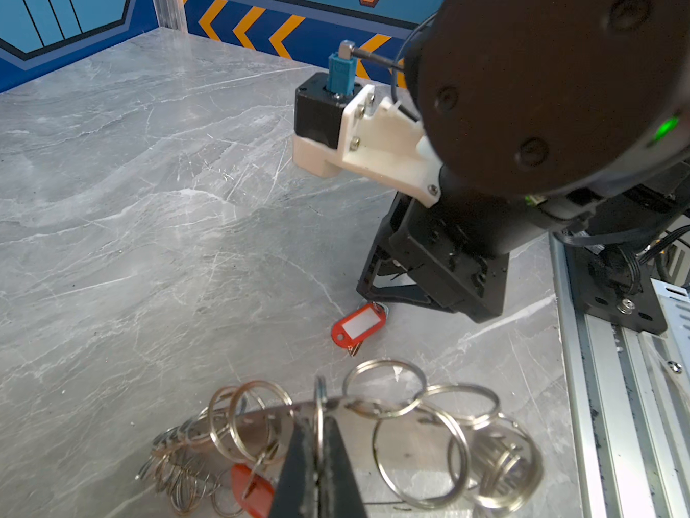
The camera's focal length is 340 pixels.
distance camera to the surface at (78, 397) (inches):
8.4
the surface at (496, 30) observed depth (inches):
3.4
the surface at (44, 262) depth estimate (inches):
10.6
